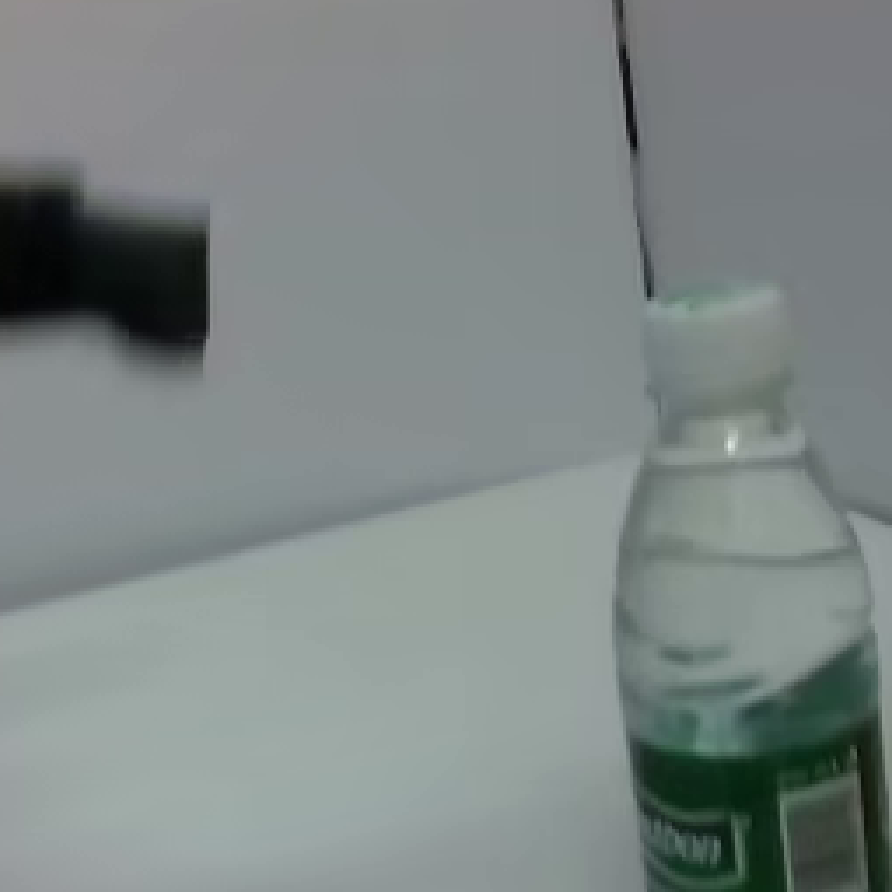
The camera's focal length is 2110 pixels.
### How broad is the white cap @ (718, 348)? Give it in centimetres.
3.1 cm.

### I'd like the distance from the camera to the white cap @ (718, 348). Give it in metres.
0.450 m.

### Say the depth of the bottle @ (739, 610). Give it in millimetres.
462 mm.

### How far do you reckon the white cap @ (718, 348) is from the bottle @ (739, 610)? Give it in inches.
2.3 in.

